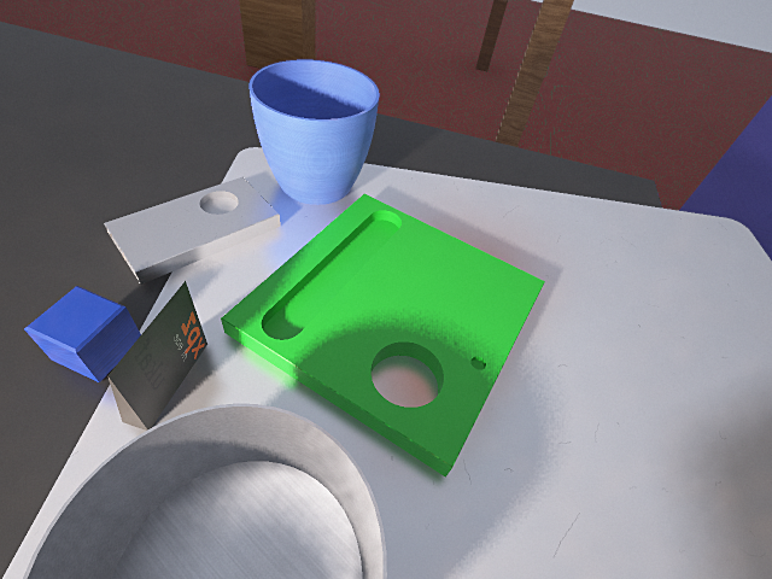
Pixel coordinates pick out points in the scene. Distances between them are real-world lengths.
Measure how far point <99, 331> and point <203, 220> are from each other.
about 4.1 in
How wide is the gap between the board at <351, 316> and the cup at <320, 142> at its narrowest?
about 0.5 in
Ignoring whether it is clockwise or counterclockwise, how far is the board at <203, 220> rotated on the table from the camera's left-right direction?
about 40 deg
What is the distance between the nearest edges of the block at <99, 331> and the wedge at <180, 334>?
about 0.8 in
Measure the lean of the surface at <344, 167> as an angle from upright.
about 10 deg
